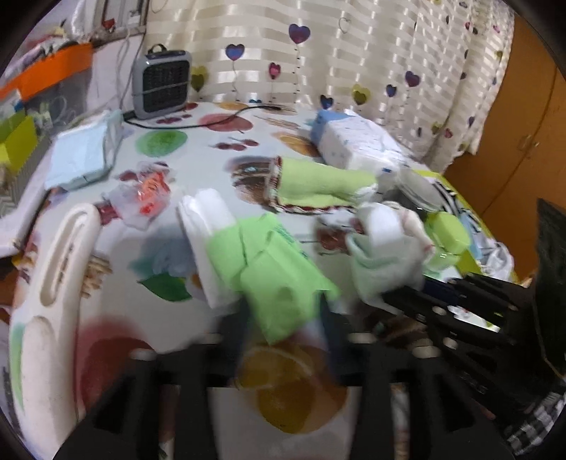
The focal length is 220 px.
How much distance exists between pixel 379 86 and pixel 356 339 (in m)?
0.740

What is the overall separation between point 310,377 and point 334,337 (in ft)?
0.213

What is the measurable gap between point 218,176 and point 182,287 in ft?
0.449

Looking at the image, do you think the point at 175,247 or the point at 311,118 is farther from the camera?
the point at 311,118

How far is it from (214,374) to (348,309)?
0.126m

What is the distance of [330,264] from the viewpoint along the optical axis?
0.188m

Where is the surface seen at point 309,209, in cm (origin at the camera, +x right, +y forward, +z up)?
(2.6, 20.5, 2.9)

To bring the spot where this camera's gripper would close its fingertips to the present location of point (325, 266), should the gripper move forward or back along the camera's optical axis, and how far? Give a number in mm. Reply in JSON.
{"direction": "forward", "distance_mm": 55}

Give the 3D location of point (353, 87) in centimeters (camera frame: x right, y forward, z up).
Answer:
(22.7, 54.5, 48.6)

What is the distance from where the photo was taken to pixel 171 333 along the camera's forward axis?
0.404 ft

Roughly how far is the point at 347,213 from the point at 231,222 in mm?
136

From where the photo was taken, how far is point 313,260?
186 millimetres

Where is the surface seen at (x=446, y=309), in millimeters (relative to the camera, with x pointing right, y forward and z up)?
(105, 104, -44)

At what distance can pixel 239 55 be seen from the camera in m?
0.364

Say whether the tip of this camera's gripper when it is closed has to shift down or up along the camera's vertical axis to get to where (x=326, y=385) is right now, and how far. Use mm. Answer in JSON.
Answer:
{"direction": "down", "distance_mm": 64}

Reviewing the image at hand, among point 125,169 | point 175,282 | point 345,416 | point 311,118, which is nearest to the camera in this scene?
point 345,416

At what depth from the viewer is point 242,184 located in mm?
230

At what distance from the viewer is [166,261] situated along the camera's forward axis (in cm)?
15.5

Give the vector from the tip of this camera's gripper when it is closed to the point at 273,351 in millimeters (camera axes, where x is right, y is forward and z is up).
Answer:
(-6, 2, -40)

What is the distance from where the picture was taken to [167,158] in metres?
0.237

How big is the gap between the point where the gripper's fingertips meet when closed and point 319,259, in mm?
70

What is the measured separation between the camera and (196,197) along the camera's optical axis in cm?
17.1

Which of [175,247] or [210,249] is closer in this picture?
[210,249]

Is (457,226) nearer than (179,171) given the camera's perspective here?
Yes

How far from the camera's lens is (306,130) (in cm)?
37.4

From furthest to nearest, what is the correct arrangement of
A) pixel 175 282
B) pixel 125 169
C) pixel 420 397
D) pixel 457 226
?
pixel 125 169 > pixel 457 226 > pixel 175 282 > pixel 420 397

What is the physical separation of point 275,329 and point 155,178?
0.539ft
